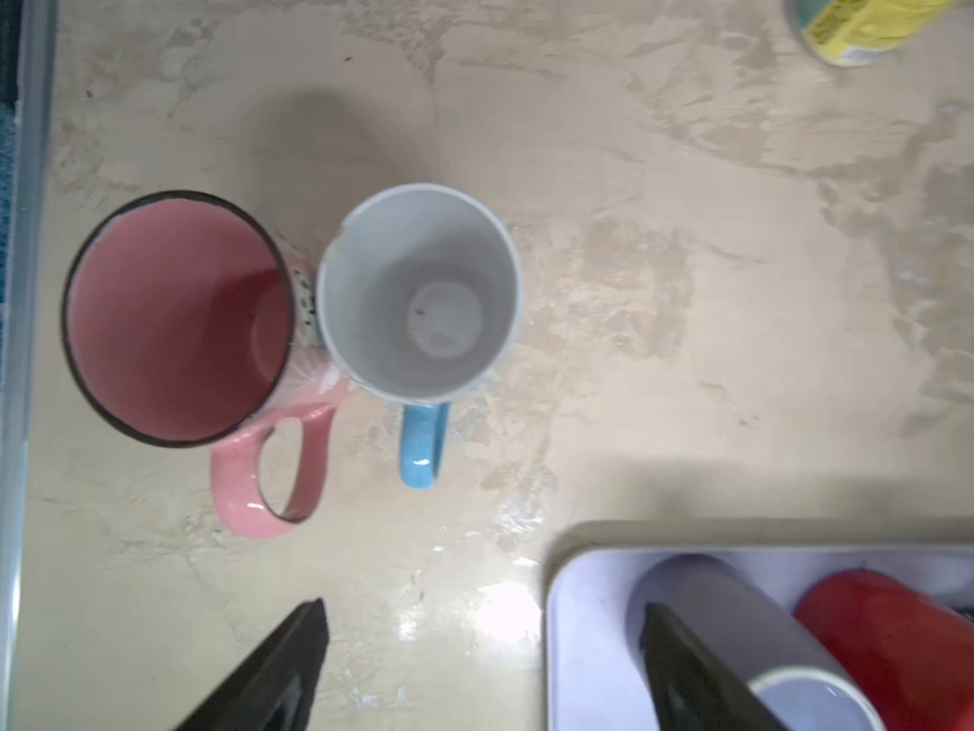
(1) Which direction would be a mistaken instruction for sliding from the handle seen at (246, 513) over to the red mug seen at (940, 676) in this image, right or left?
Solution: left
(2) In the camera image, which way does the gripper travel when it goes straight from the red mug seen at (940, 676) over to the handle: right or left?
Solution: left
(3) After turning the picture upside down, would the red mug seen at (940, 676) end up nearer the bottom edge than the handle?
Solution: no
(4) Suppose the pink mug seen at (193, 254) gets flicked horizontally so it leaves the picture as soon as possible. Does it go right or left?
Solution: left
